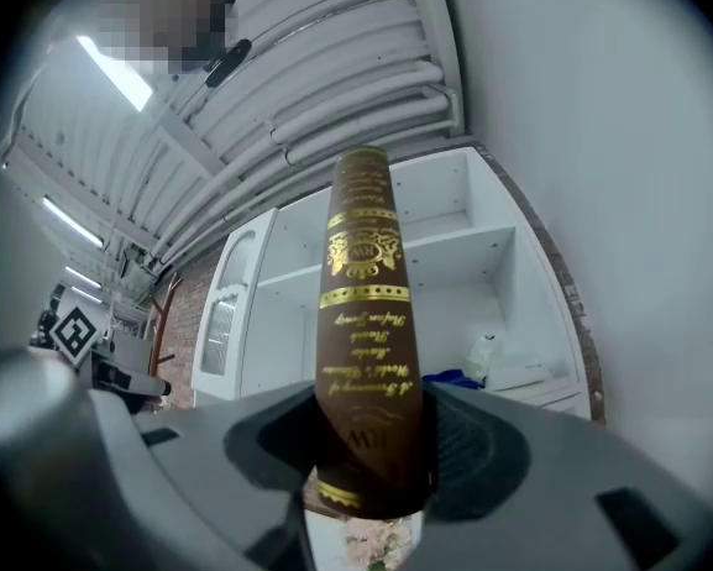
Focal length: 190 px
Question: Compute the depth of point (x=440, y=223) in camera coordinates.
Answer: Depth: 63.6 cm.

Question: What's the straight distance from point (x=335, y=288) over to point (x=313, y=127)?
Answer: Approximately 151.6 cm.

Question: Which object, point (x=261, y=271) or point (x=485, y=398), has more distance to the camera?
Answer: Point (x=261, y=271) is more distant.

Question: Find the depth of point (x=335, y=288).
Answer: I'd estimate 10.3 cm.

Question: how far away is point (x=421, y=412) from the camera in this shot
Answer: That's 8.3 cm.

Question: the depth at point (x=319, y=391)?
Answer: Depth: 8.8 cm.

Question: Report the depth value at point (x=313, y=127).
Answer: Estimated at 109.1 cm.

